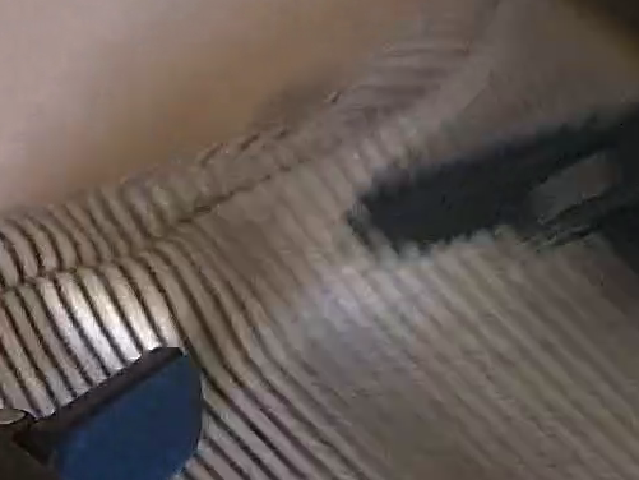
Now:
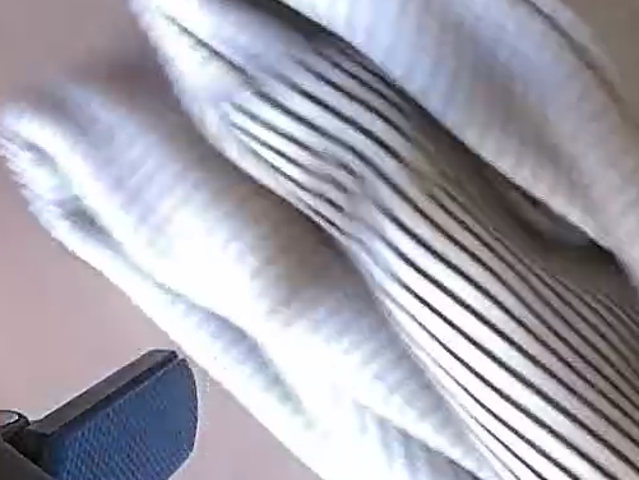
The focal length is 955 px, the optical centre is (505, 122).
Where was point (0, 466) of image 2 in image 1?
on the gripper
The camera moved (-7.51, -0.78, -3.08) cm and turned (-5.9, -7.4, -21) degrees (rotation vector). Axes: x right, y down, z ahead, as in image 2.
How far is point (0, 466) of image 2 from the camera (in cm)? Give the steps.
In image 1: it moves with the camera, so can't triangulate
Estimated depth ≈ 7.8 cm
